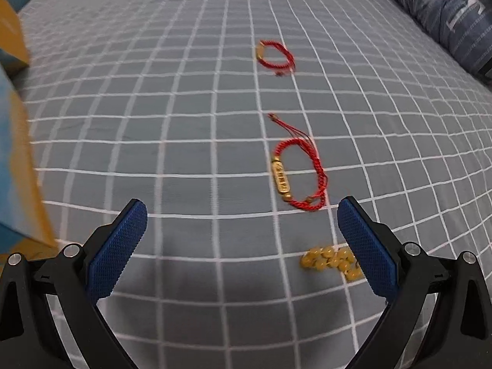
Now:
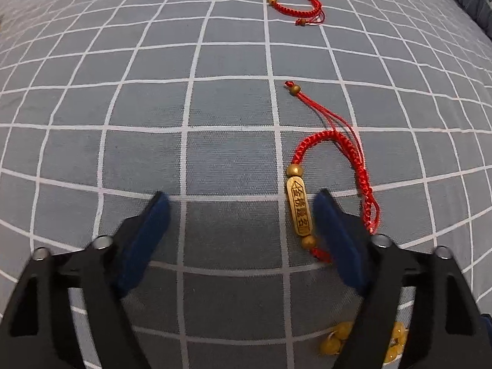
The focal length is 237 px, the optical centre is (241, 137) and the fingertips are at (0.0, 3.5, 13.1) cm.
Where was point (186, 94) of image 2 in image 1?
[210, 122]
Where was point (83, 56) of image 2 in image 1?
[134, 96]
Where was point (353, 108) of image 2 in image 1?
[310, 126]
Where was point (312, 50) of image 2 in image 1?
[286, 93]
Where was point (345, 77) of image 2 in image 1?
[306, 108]
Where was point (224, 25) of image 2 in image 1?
[229, 78]
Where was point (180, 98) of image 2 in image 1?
[206, 124]
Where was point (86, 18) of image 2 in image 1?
[126, 66]
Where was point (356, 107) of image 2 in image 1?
[312, 125]
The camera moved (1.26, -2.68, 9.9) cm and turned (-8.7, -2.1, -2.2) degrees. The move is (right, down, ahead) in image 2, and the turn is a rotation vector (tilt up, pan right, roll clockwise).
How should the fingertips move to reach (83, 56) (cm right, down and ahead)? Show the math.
In image 1: (134, 96)
Lens distortion: too large to triangulate
Estimated depth ≈ 15.6 cm
Right of the camera ≈ -13.1 cm
Down from the camera ≈ -6.7 cm
Offset = (right, down, depth) - fingertips = (-13.1, -6.7, 15.6) - (0.0, 3.5, 13.1) = (-13.1, -10.2, 2.5) cm
Between the fingers? no
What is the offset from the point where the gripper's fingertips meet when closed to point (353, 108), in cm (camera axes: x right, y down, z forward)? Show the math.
In image 1: (310, 126)
Lens distortion: too large to triangulate
Estimated depth ≈ 13.8 cm
Right of the camera ≈ 7.1 cm
Down from the camera ≈ -1.8 cm
Offset = (right, down, depth) - fingertips = (7.1, -1.8, 13.8) - (0.0, 3.5, 13.1) = (7.1, -5.3, 0.7) cm
Between the fingers? no
